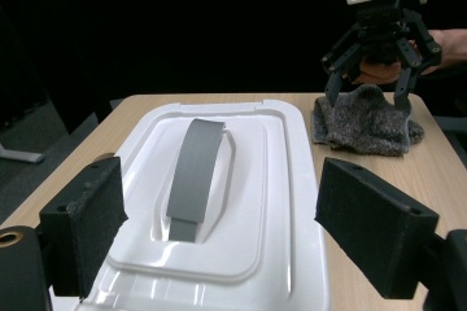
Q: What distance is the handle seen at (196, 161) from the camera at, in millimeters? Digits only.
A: 184
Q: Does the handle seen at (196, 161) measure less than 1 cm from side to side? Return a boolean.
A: false
